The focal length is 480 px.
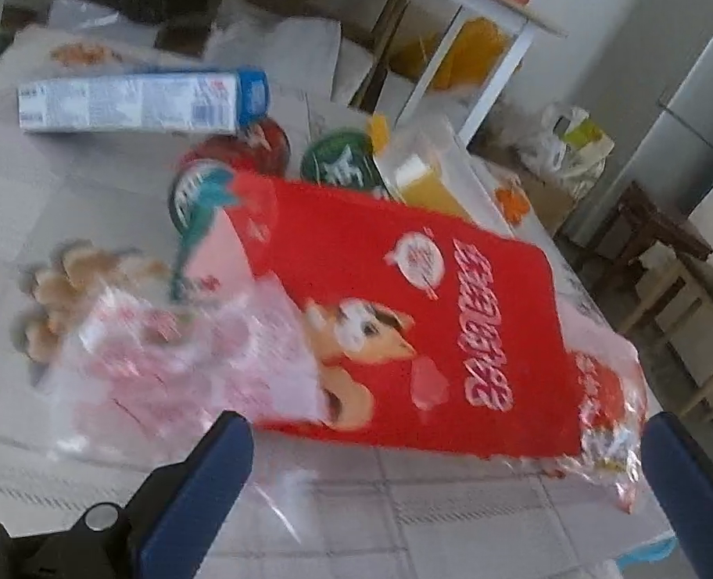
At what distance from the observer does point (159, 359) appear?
18.2cm

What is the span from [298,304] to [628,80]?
2167mm

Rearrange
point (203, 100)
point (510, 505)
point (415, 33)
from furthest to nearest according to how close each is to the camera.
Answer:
point (415, 33)
point (203, 100)
point (510, 505)

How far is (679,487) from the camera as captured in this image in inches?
2.87

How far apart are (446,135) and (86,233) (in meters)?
0.245

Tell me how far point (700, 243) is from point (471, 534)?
1.595m

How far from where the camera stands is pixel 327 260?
0.234 meters

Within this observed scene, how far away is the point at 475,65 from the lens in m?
1.695

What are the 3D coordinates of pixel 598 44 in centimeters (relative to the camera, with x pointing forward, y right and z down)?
(193.3, 115.2, -123.2)

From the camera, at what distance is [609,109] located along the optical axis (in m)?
1.845

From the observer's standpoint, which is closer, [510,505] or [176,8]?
[510,505]

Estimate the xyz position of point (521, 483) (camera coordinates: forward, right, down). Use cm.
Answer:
(24.3, 8.9, 11.0)

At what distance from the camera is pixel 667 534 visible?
0.799 ft

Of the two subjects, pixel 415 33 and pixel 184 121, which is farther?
pixel 415 33

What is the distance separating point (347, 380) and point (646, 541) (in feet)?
0.729

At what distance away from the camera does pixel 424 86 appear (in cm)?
136.1

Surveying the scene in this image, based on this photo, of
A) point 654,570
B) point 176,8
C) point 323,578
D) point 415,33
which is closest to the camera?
point 323,578

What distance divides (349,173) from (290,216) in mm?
85

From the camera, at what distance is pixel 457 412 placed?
0.665 feet

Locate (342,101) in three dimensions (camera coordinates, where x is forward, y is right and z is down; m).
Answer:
(1.413, -0.059, -0.579)

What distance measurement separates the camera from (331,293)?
22.5 centimetres

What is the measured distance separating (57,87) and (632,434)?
1.528 feet

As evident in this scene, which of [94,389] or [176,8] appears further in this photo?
[176,8]
